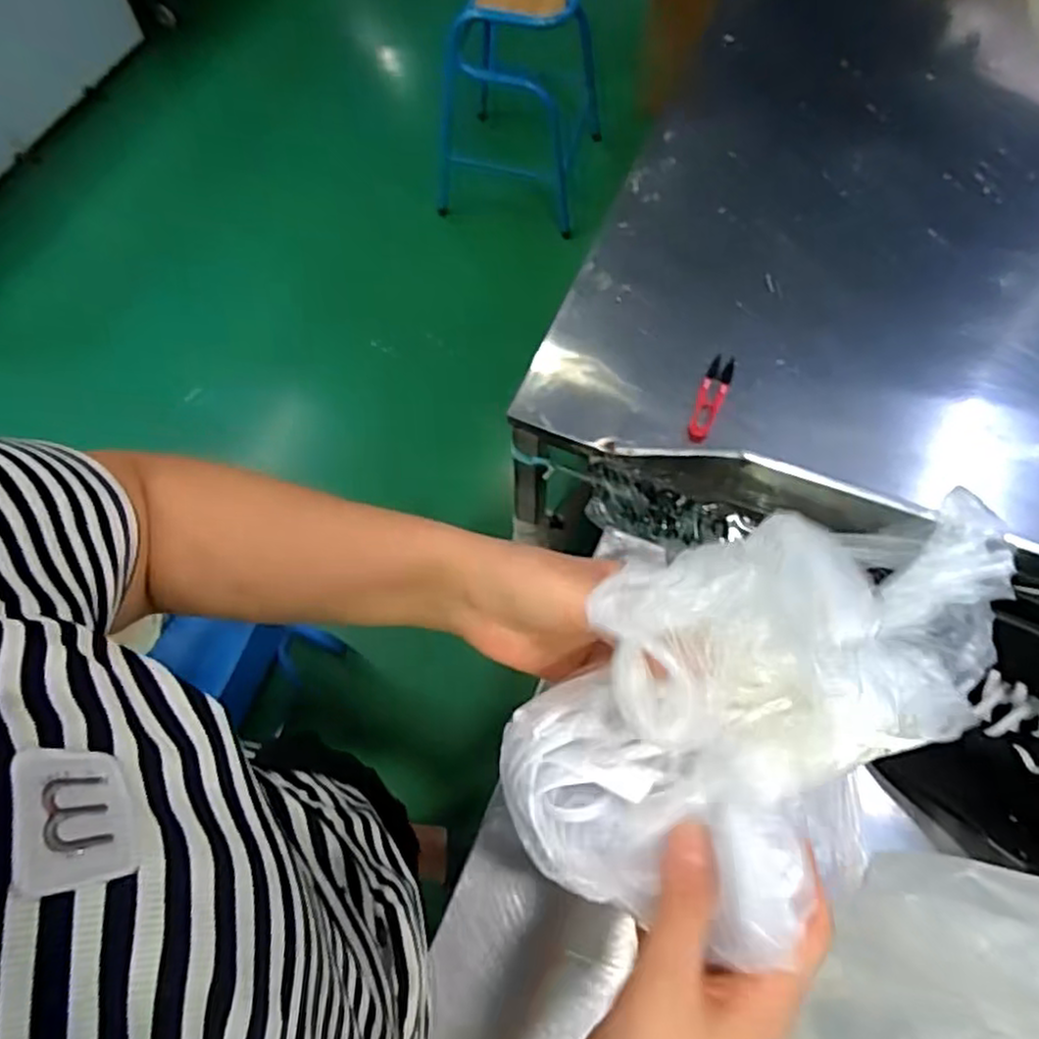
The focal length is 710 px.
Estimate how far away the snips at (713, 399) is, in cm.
66.8
